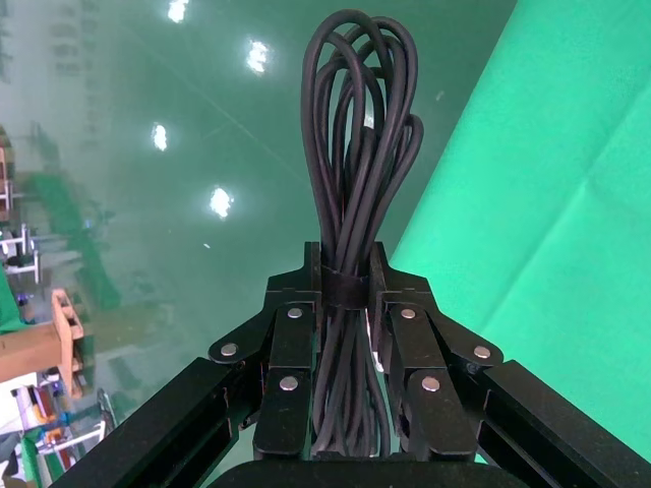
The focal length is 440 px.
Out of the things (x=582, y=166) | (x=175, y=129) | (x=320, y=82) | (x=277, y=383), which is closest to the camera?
(x=277, y=383)

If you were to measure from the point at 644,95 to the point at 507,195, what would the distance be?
0.111 meters

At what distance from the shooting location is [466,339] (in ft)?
0.373

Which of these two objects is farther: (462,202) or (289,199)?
(289,199)

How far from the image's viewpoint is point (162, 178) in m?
0.820

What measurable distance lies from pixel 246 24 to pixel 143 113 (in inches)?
14.13

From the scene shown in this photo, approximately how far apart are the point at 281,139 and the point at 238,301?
283mm

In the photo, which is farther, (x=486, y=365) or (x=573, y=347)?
(x=573, y=347)

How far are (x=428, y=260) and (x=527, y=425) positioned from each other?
0.342m

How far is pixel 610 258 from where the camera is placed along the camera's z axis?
317mm

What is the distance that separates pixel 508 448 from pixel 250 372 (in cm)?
6.1

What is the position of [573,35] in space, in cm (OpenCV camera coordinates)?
(17.2, -14.6, 30.9)

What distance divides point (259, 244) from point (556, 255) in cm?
39.8

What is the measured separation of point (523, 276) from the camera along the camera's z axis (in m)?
0.365

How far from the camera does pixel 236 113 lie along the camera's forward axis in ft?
2.012

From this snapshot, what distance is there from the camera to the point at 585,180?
32.0 centimetres

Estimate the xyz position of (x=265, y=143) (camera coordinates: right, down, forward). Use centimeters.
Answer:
(-7.8, -13.1, 58.0)

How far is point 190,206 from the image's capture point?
758 mm

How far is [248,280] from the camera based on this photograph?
675mm

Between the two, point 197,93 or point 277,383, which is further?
point 197,93

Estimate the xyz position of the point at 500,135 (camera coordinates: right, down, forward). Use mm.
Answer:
(141, -87, 356)

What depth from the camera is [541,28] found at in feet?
1.058

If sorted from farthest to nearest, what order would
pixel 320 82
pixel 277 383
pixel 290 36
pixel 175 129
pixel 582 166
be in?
1. pixel 175 129
2. pixel 290 36
3. pixel 582 166
4. pixel 320 82
5. pixel 277 383
